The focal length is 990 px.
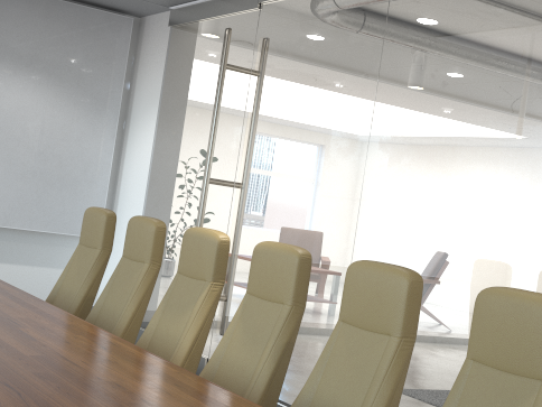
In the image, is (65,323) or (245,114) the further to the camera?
(245,114)

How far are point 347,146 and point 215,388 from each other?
402 centimetres

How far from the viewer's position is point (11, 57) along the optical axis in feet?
34.9

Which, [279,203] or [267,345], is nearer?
[267,345]

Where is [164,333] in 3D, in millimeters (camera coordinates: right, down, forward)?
(-542, 665, 5159)

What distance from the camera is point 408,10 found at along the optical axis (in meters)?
6.88

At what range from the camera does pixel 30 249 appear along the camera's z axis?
11075 mm

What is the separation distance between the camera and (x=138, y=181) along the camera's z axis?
10.9 metres

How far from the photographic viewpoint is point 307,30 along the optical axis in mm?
8077

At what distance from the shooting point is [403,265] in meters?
6.55

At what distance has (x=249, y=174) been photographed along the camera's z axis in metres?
8.63

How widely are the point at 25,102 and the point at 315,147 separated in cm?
423

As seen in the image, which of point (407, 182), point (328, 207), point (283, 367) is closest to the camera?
point (283, 367)

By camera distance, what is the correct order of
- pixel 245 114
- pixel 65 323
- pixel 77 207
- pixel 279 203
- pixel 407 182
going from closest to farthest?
pixel 65 323, pixel 407 182, pixel 279 203, pixel 245 114, pixel 77 207

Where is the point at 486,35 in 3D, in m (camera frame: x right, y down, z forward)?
(1.34, -1.05, 6.11)

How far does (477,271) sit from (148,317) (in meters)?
4.92

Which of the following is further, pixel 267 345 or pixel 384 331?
pixel 267 345

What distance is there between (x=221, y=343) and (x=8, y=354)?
3.89 ft

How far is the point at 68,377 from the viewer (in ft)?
11.1

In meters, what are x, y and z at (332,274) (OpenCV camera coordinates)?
(0.45, 0.52, 7.28)

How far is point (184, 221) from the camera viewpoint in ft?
31.7

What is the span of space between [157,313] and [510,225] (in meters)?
2.07

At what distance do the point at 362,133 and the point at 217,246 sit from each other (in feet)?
8.10
